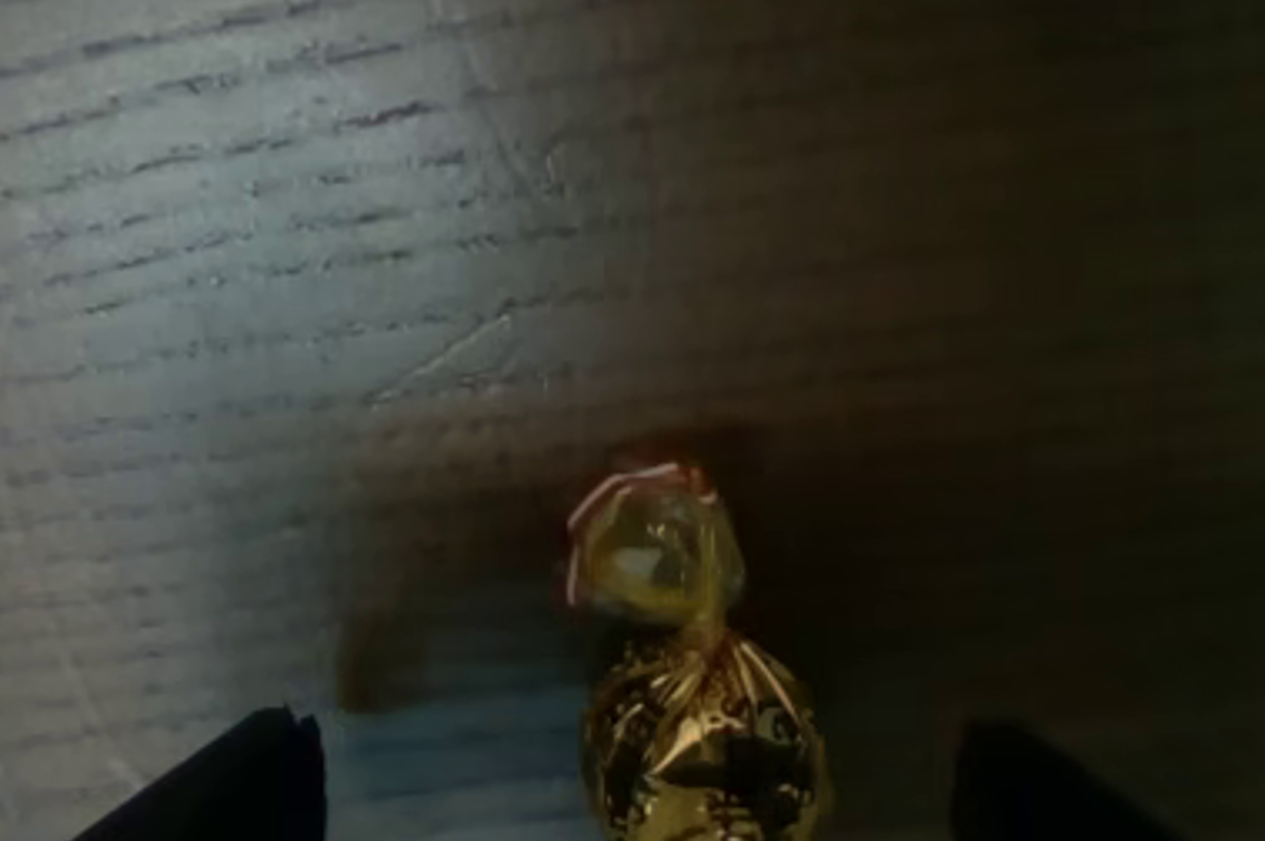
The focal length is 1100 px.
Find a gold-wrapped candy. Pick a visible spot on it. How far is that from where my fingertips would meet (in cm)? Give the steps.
Where the fingertips would meet: at (654, 720), depth: about 9.9 cm
Gold-wrapped candy: at (699, 735), depth: about 9.3 cm
Forward = object depth - fingertip depth = 9.3 - 9.9 = -0.6 cm
Right of the fingertips: about 0.4 cm
Down from the fingertips: about -0.1 cm
Total distance = sqrt(forward^2 + right^2 + down^2) = sqrt((-0.6)^2 + 0.4^2 + (-0.1)^2) = 0.7 cm
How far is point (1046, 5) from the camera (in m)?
0.094
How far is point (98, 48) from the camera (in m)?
0.092
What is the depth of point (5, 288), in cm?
9.7
